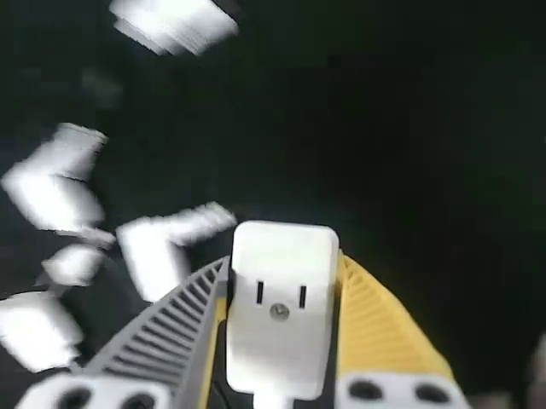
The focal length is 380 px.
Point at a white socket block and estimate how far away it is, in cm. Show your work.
Location: (31, 315)
Opposite edges: (11, 353), (63, 309)
Span in pixels = √((63 − 11)² + (353 − 309)²) = 68 px
Actual span ≈ 4.6 cm
Depth = focal length × actual span / span in pixels = 380 × 4.6 / 68 = 25.7 cm
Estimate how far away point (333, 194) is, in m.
0.235
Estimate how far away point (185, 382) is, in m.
0.078
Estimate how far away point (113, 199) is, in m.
0.273
